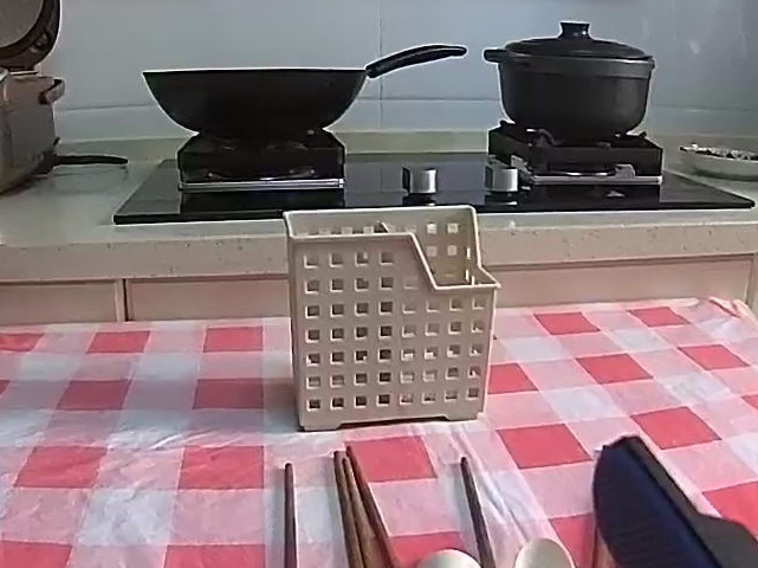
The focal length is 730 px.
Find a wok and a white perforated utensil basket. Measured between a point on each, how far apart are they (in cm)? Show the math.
Wok: at (222, 103), depth: about 92.2 cm
White perforated utensil basket: at (393, 295), depth: about 50.8 cm
Offset across the image: about 26.9 cm
Depth offset = 92.2 - 50.8 = 41.4 cm
Straight-line distance = sqrt(offset across the image^2 + depth offset^2) = sqrt(26.9^2 + 41.4^2) = 49.4 cm
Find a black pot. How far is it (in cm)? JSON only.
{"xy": [570, 86], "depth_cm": 93.8}
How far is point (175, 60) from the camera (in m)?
1.270
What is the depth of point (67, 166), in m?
1.202
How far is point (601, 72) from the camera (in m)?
0.917
